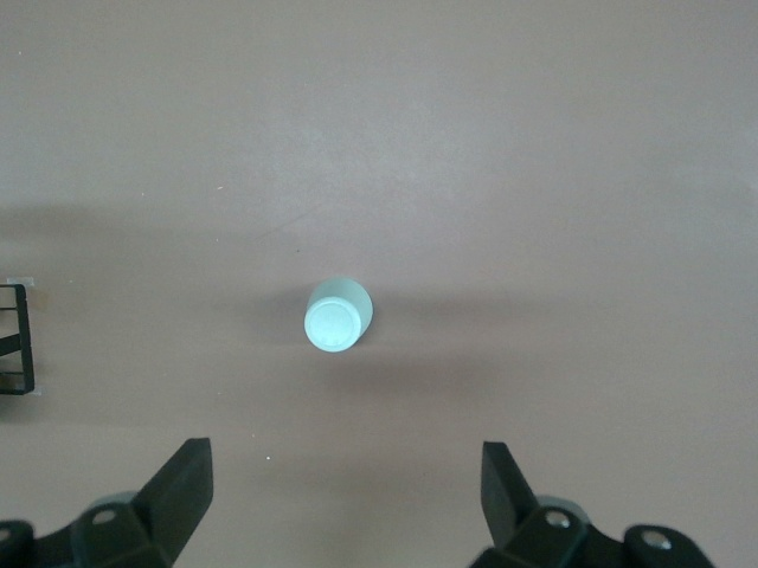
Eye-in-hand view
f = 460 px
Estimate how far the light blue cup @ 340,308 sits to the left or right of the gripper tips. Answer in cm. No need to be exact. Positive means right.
-3
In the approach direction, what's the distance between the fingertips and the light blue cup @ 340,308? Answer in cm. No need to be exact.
28
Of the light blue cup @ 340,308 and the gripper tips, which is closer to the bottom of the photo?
the gripper tips
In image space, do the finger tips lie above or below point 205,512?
above
